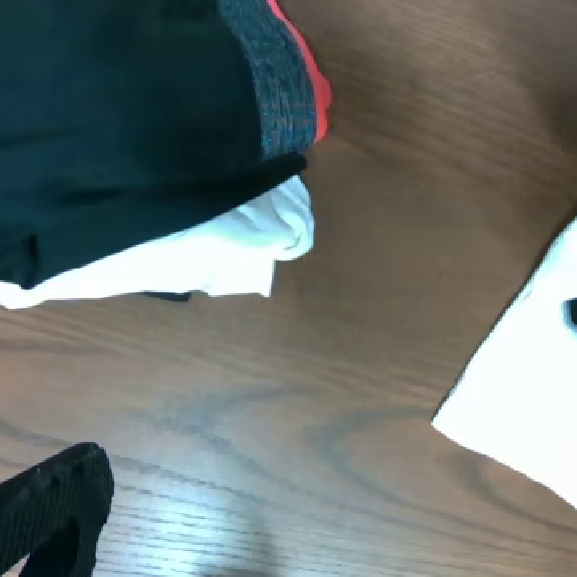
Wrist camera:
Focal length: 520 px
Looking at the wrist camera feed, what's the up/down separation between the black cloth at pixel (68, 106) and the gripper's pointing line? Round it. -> In the wrist view, the vertical jog that puts the tool tip in line with the black cloth at pixel (68, 106) is 4 centimeters up.
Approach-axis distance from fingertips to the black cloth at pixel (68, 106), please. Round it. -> The remaining forward travel before the fingers are even with the black cloth at pixel (68, 106) is 21 centimeters.
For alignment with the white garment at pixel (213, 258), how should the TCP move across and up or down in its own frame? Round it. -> The in-plane displacement from the gripper axis to the white garment at pixel (213, 258) amounts to 9 centimeters to the left and 5 centimeters down.
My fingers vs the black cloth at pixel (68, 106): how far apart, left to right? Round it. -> Measured left/right from the fingertips, the black cloth at pixel (68, 106) sits 15 centimeters to the left.
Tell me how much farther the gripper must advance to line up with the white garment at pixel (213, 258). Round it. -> Depth-wise, along the approach, the white garment at pixel (213, 258) lies in front of the fingers by 23 centimeters.
